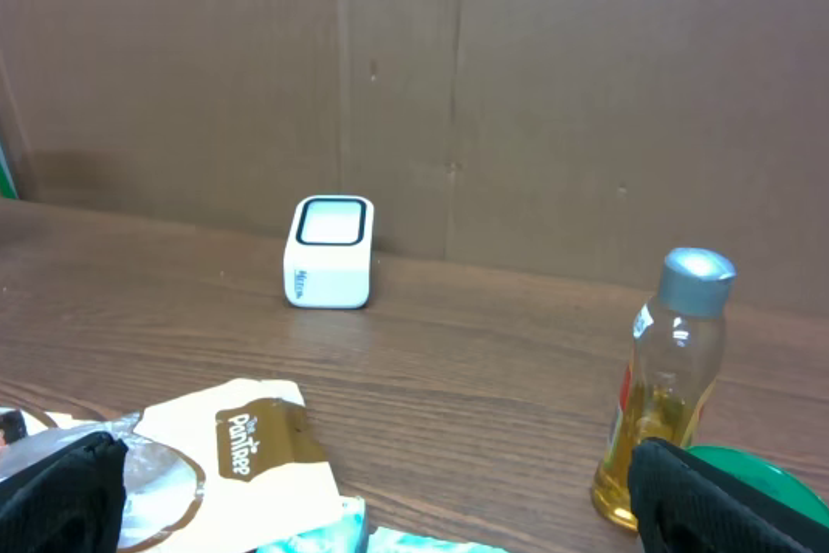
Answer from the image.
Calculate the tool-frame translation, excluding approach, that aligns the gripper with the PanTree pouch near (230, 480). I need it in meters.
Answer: It's 0.093 m to the left and 0.157 m down in the gripper's frame.
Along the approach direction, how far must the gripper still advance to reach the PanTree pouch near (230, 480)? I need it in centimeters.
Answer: The PanTree pouch near (230, 480): 14.1 cm.
